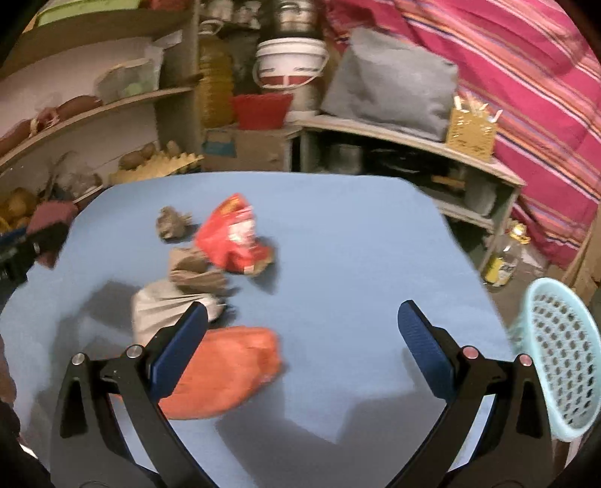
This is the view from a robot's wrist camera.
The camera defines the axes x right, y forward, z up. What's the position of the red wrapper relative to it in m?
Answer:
(-0.067, 0.214, 0.003)
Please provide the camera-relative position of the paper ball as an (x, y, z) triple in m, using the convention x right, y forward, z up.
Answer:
(-0.160, 0.256, 0.020)
